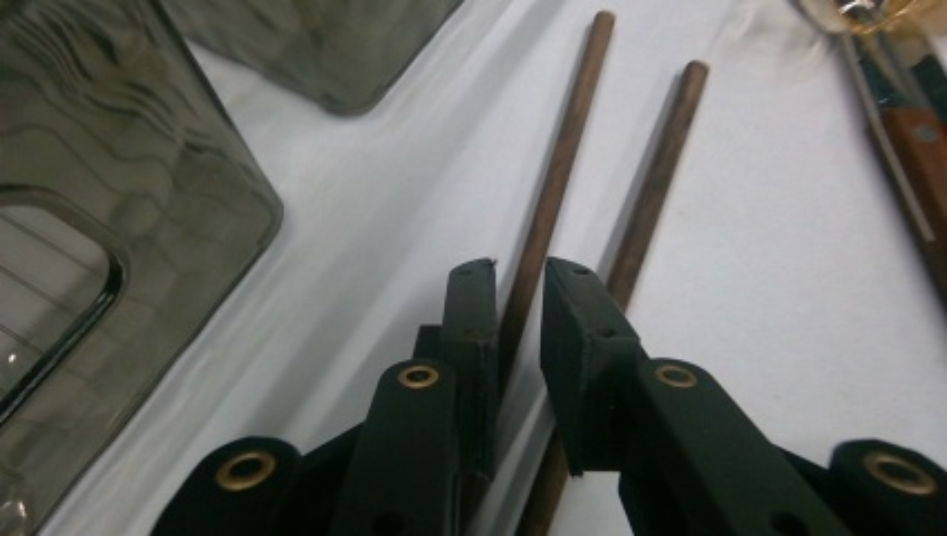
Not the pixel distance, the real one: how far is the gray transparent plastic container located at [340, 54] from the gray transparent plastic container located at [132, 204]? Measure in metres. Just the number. 0.064
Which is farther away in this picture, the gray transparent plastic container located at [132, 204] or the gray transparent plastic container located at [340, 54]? gray transparent plastic container located at [340, 54]
